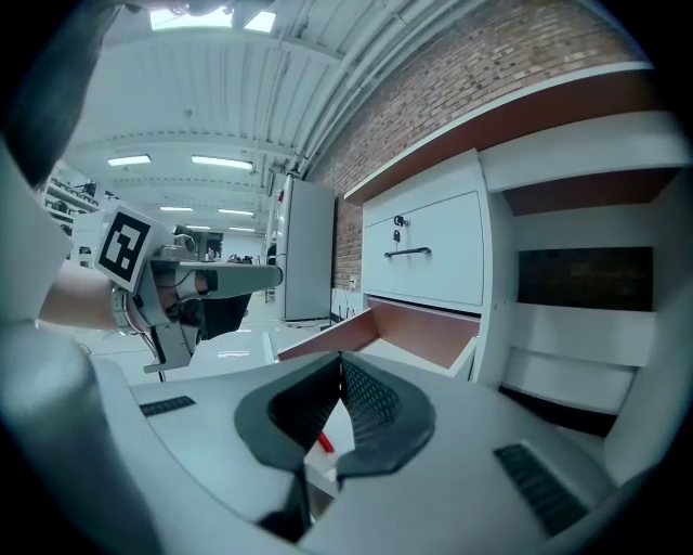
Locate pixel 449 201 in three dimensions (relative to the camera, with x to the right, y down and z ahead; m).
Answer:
(0.182, -0.120, 0.239)

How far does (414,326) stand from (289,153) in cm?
351.0

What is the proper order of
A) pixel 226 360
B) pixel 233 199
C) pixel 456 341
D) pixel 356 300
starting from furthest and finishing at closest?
pixel 233 199 > pixel 356 300 > pixel 226 360 > pixel 456 341

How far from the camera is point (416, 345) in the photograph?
333mm

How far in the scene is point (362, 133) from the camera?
56.37 inches

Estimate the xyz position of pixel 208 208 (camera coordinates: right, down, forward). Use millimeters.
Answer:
(-4402, -2020, 4228)

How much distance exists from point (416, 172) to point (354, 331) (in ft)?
1.334

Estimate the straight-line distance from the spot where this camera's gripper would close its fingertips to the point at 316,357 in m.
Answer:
0.014

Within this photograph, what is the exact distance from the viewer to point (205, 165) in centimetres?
274.0

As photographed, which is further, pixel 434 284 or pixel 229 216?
pixel 229 216

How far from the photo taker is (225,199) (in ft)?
13.877

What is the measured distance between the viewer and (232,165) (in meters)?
2.435

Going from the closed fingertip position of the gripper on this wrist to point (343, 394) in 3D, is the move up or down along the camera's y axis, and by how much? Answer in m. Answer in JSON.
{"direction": "down", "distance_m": 0.031}

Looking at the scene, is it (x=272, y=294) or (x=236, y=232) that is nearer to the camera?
(x=272, y=294)

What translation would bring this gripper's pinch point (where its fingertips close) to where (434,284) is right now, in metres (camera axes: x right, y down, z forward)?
(0.167, -0.029, 0.159)

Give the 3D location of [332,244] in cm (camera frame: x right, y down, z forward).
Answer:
(-12.7, -30.9, 189.3)

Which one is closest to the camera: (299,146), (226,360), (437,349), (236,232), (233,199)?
(437,349)

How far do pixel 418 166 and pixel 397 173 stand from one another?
0.048 metres

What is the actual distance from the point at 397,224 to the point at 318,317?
1.577 m

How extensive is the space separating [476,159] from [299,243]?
1568mm

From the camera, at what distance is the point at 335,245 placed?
1.857m

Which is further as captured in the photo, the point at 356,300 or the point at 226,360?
the point at 356,300

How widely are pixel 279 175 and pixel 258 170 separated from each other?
72.5cm

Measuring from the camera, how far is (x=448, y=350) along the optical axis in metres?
0.257

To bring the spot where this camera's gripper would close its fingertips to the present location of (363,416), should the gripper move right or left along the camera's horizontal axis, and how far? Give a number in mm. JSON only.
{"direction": "right", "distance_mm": 18}

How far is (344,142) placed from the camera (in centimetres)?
177.8

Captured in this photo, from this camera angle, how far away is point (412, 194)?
1.024ft
